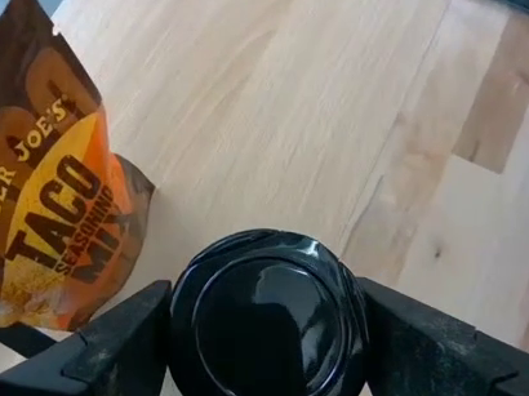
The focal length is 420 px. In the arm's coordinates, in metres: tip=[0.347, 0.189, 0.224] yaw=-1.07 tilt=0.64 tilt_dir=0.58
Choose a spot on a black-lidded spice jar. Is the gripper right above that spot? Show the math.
Black-lidded spice jar: at (269, 334)
Where the gripper would land: (255, 295)
Offset right in the picture ≈ 0.002 m
Offset up in the picture ≈ -0.010 m
Picture right, in the arm's axes = (cos(yaw), sin(yaw)) = (cos(-1.07), sin(-1.07)) = (0.480, -0.877)
Picture up, in the arm's axes = (-sin(yaw), cos(yaw)) = (0.877, 0.480)
Move = offset right · picture right + offset up · picture up = 0.002 · (0.480, -0.877) + (-0.010) · (0.877, 0.480) = (-0.008, -0.007) m
New position = tip + move = (0.347, 0.189) + (-0.008, -0.007) = (0.339, 0.182) m
Distance to move = √((-0.008)² + (-0.007)²) = 0.011 m
Lined up (within 0.02 m)? 0.011 < 0.02, so yes
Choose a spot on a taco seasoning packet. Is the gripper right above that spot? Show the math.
Taco seasoning packet: at (27, 207)
Where the gripper would land: (255, 295)
Offset right in the picture ≈ -0.061 m
Offset up in the picture ≈ 0.024 m
Picture right, in the arm's axes = (cos(yaw), sin(yaw)) = (cos(-1.07), sin(-1.07)) = (0.480, -0.877)
Picture up, in the arm's axes = (-sin(yaw), cos(yaw)) = (0.877, 0.480)
Move = offset right · picture right + offset up · picture up = -0.061 · (0.480, -0.877) + 0.024 · (0.877, 0.480) = (-0.008, 0.065) m
New position = tip + move = (0.347, 0.189) + (-0.008, 0.065) = (0.339, 0.254) m
Distance to move = √((-0.008)² + 0.065²) = 0.065 m
Lined up (within 0.02 m)? 0.065 ≥ 0.02, so no
